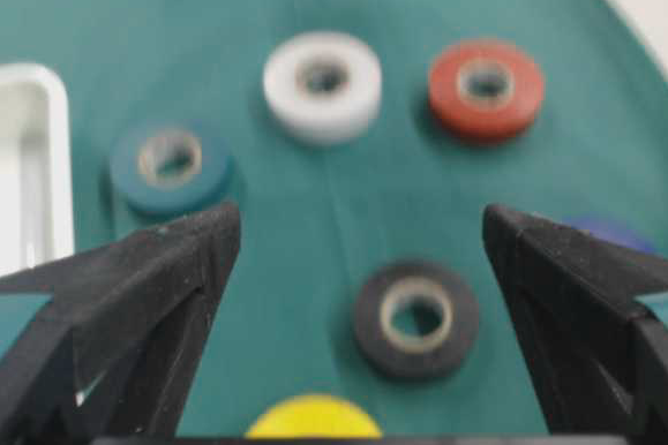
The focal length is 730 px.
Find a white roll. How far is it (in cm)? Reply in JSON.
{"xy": [323, 76], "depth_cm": 48.7}
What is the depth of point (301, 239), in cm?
43.2
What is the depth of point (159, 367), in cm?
13.2
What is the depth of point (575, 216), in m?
0.441
